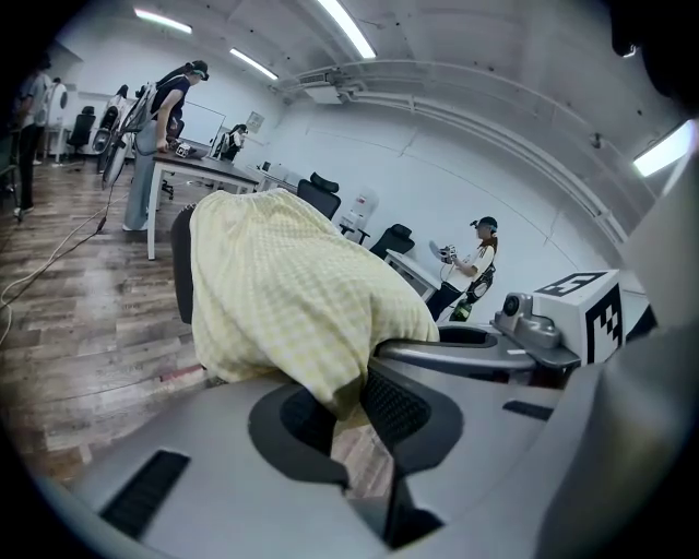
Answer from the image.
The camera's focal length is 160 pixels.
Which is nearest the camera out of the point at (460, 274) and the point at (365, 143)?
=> point at (460, 274)
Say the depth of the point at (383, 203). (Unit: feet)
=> 7.7
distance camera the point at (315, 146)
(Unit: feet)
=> 9.6
